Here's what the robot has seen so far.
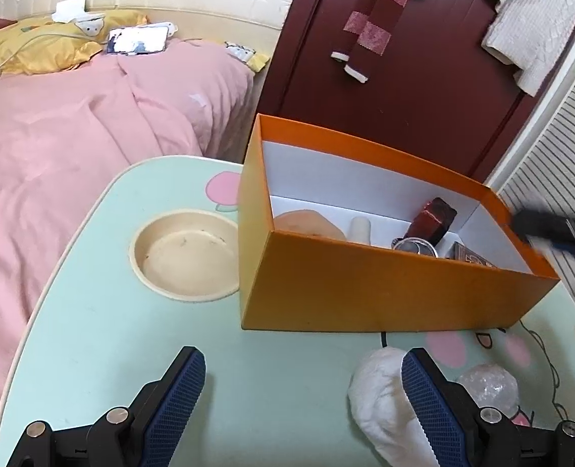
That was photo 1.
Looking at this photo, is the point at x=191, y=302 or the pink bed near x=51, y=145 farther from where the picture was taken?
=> The pink bed near x=51, y=145
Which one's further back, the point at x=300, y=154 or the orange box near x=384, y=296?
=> The point at x=300, y=154
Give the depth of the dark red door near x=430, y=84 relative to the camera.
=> Approximately 77 centimetres
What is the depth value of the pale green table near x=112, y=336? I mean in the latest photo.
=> Approximately 13 centimetres
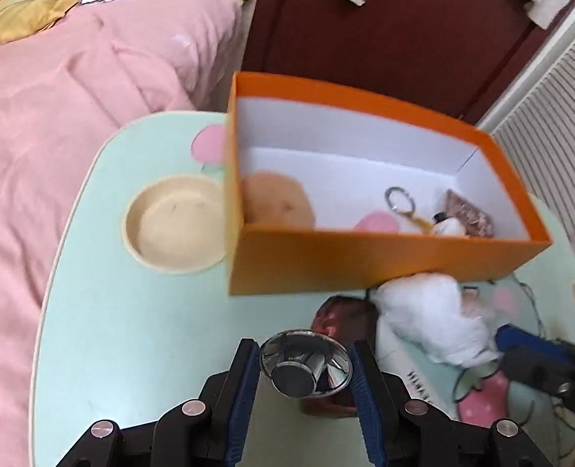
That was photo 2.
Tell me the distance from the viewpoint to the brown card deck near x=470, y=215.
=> Approximately 23 centimetres
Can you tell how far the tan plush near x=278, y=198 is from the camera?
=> Approximately 17 centimetres
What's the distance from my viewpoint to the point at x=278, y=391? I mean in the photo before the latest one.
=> Approximately 13 centimetres
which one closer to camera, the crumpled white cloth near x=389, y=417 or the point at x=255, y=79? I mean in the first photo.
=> The crumpled white cloth near x=389, y=417
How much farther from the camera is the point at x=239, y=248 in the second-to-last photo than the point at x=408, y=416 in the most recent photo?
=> 13 centimetres
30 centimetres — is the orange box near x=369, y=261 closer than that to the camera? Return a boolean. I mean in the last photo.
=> True
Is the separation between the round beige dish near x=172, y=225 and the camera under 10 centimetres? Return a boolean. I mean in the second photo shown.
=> False
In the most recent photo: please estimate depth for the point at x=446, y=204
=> Approximately 24 centimetres
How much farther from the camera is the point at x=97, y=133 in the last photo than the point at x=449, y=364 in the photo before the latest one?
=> 11 centimetres
